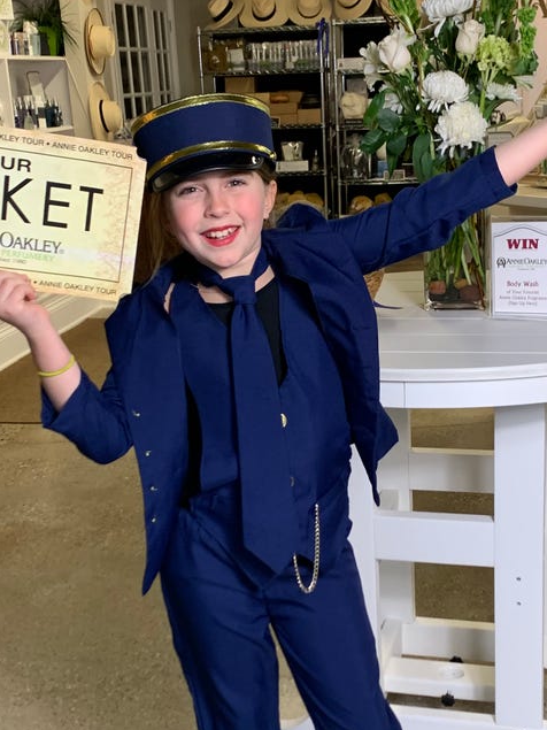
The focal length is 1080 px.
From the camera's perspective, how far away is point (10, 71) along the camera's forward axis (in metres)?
6.59

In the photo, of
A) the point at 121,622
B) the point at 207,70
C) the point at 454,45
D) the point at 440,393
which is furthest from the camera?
the point at 207,70

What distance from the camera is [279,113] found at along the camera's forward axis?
851 cm

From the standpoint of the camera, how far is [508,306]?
7.13 ft

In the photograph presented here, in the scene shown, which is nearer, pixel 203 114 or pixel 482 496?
pixel 203 114

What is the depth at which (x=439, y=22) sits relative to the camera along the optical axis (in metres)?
2.14

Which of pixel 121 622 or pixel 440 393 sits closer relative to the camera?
pixel 440 393

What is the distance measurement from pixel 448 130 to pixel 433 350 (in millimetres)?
431

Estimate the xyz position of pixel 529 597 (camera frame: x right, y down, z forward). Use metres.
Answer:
(0.50, 0.45, 2.06)

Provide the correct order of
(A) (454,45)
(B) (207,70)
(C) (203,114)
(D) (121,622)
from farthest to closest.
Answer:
1. (B) (207,70)
2. (D) (121,622)
3. (A) (454,45)
4. (C) (203,114)

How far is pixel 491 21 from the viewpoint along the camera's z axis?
213 centimetres

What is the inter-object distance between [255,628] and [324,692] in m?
0.15

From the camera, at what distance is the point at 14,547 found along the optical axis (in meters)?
3.61

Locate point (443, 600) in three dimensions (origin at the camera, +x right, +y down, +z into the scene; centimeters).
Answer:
(49, 68, 304)

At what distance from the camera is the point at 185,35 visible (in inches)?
398

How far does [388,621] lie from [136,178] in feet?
5.05

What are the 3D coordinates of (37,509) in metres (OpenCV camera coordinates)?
(-0.86, 0.53, 3.94)

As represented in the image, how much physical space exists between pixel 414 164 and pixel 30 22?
497 cm

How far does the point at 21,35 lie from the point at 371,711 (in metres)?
5.55

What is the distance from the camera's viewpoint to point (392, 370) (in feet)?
6.01

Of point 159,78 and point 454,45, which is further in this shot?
point 159,78

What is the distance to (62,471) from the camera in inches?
170

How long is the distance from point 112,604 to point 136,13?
669 cm
